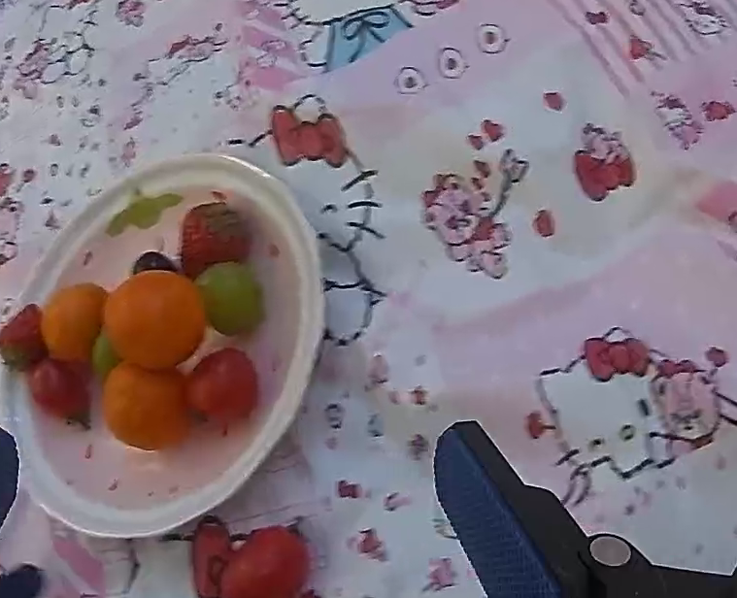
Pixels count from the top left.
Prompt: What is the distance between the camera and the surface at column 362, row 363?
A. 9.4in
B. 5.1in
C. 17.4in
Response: A

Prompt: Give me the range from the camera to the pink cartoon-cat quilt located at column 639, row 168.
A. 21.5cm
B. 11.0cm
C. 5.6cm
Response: A

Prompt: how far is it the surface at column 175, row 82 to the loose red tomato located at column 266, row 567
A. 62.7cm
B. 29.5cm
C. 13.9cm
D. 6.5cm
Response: B

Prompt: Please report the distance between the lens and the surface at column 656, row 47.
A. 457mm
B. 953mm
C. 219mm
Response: C

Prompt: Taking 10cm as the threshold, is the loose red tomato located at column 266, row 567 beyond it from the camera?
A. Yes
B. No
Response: A

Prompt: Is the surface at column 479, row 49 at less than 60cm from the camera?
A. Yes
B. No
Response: A

